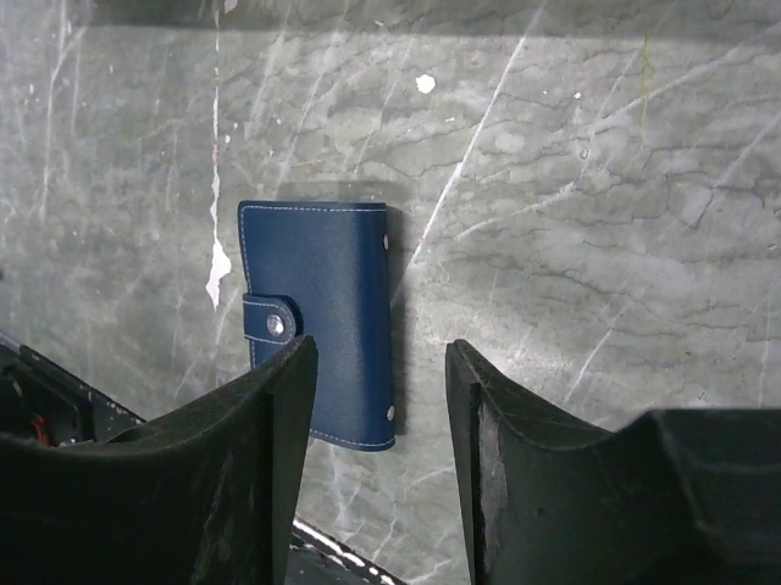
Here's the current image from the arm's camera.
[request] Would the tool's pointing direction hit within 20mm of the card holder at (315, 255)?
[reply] No.
